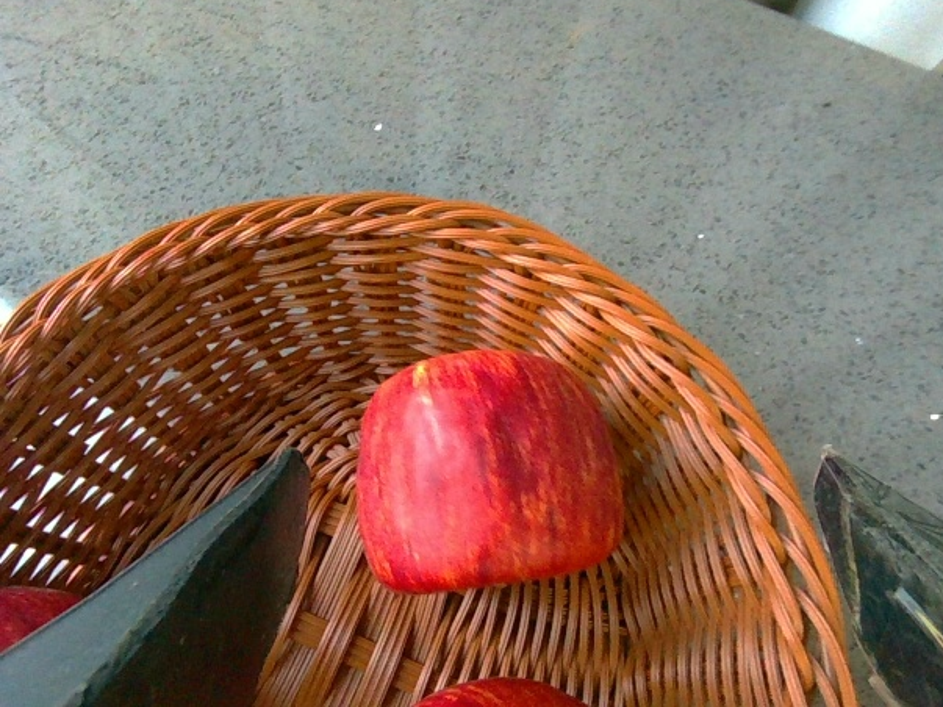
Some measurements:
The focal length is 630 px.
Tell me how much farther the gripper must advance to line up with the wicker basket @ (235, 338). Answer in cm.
9.2
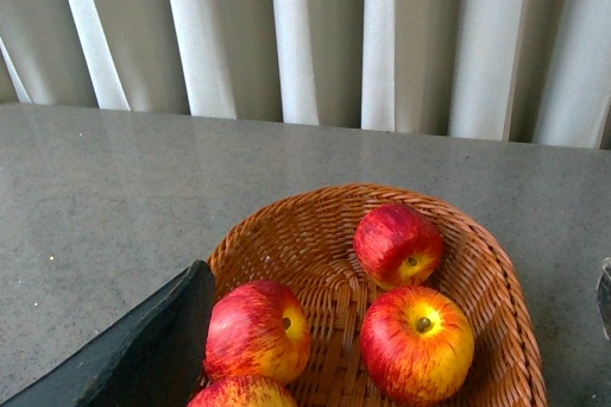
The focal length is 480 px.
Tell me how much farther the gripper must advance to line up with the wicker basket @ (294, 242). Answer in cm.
26.5
